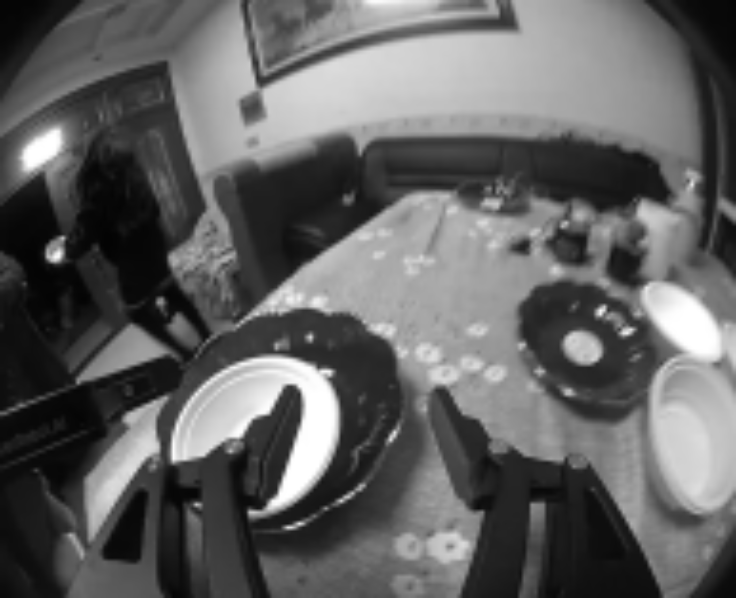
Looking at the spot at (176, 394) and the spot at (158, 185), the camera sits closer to the spot at (176, 394).
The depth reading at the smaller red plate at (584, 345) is 0.214 m.
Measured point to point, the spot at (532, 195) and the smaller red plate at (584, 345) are 0.670 m apart.
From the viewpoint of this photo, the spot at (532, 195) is 0.677 m away.
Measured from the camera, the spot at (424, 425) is 0.198 m away.
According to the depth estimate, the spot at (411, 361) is 0.251 m from the camera.
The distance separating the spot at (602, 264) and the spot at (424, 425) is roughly 0.368 m.
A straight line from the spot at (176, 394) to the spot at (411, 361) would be 0.216 m long.
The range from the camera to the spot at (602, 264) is 0.307 m.
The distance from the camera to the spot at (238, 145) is 2.081 m.
